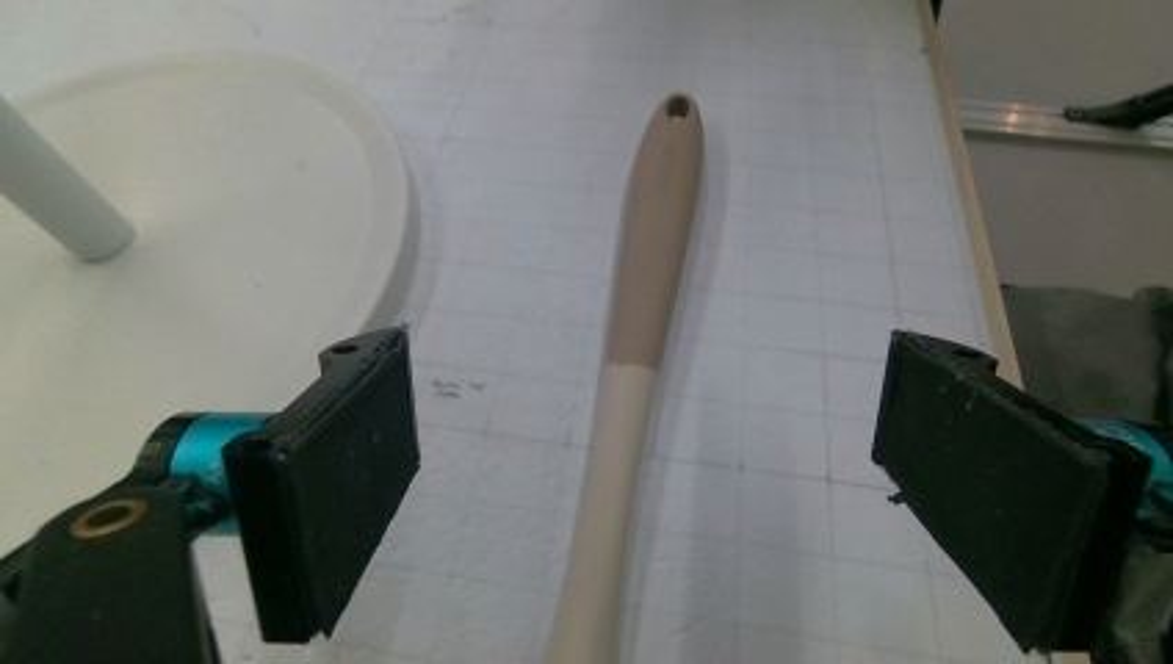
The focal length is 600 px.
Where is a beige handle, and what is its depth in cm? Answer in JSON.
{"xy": [665, 172], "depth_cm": 20.2}
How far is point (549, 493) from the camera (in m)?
0.164
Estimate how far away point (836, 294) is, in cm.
19.2
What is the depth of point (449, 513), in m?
0.162
